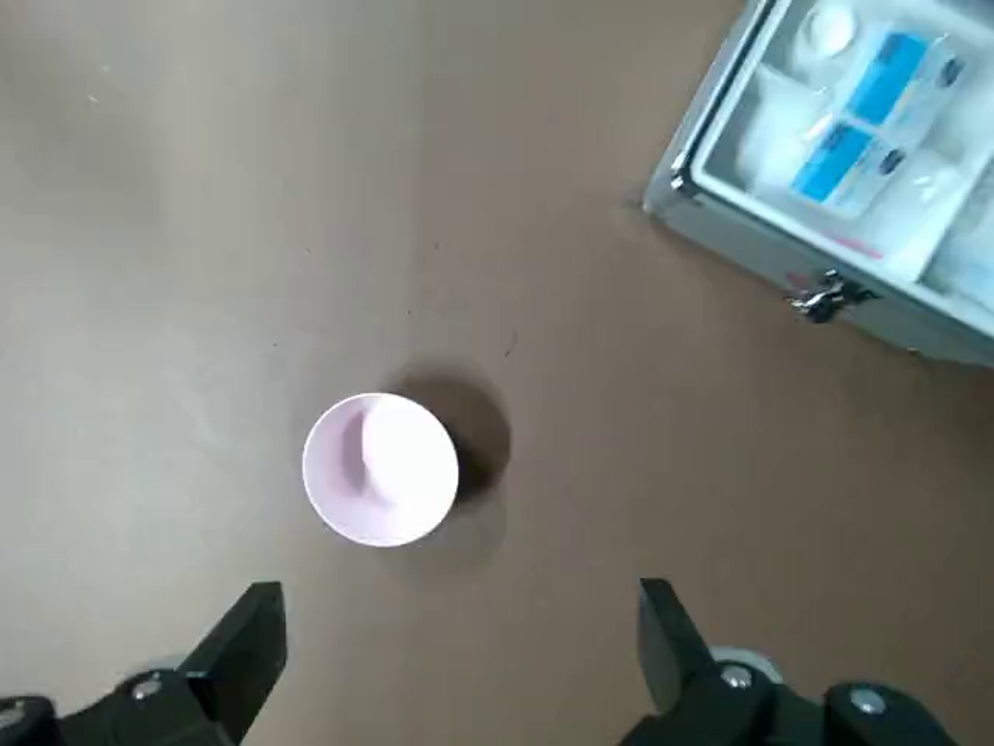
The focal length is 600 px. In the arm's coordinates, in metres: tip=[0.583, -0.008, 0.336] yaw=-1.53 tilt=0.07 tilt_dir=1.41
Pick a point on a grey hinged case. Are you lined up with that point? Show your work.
Grey hinged case: at (870, 156)
Where the gripper would land: (517, 401)
Gap right in the image ≈ 0.209 m
Gap up in the image ≈ 0.159 m
Image right, in the arm's axes = (cos(yaw), sin(yaw)) = (cos(-1.53), sin(-1.53)) = (0.041, -0.999)
Image up, in the arm's axes = (-sin(yaw), cos(yaw)) = (0.999, 0.041)
Move = gap right × image right + gap up × image up = 0.209 × (0.041, -0.999) + 0.159 × (0.999, 0.041) = (0.167, -0.202) m
Goal = tip + move = (0.583, -0.008) + (0.167, -0.202) = (0.750, -0.210) m
Distance to move = √(0.167² + (-0.202)²) = 0.262 m
Lined up (within 0.02 m)? 0.262 ≥ 0.02, so no
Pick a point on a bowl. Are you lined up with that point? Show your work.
Bowl: at (382, 467)
Where the gripper would land: (517, 401)
Gap right in the image ≈ -0.111 m
Gap up in the image ≈ -0.055 m
Image right, in the arm's axes = (cos(yaw), sin(yaw)) = (cos(-1.53), sin(-1.53)) = (0.041, -0.999)
Image up, in the arm's axes = (-sin(yaw), cos(yaw)) = (0.999, 0.041)
Move = gap right × image right + gap up × image up = -0.111 × (0.041, -0.999) + (-0.055) × (0.999, 0.041) = (-0.059, 0.109) m
Goal = tip + move = (0.583, -0.008) + (-0.059, 0.109) = (0.524, 0.101) m
Distance to move = √((-0.059)² + 0.109²) = 0.124 m
Lined up (within 0.02 m)? 0.124 ≥ 0.02, so no
